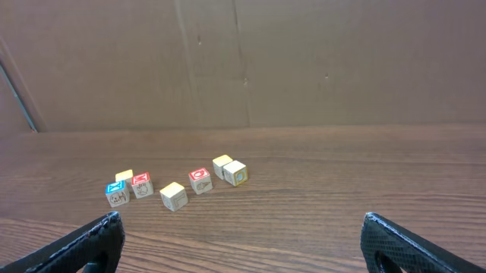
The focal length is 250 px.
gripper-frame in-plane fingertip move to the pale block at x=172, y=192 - left by 110 mm and down by 174 mm
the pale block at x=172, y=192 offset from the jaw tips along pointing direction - 245 mm
